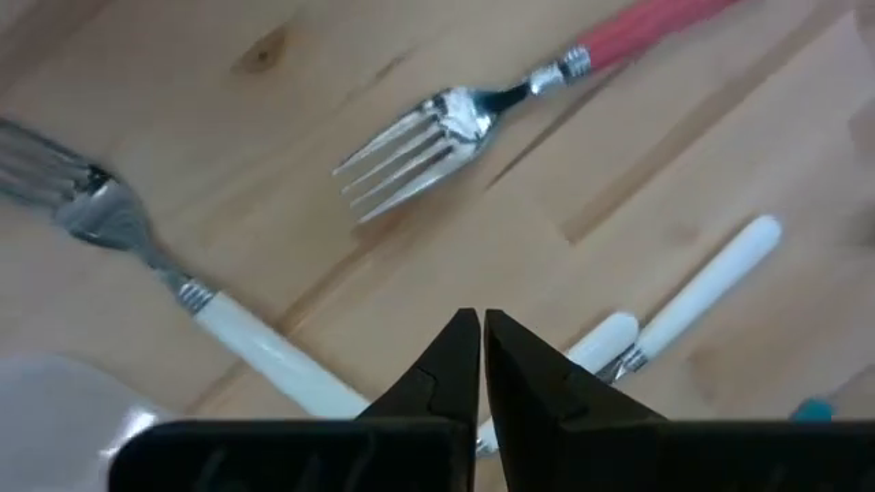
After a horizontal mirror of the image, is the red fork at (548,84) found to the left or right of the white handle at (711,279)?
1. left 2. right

2. right

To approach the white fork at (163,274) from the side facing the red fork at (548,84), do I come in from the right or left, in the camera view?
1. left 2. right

2. right

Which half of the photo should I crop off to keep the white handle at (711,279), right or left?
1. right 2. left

2. left

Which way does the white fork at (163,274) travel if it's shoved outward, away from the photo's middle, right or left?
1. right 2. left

2. left

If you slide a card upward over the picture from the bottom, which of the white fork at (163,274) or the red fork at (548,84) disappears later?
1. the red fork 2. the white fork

1. the red fork

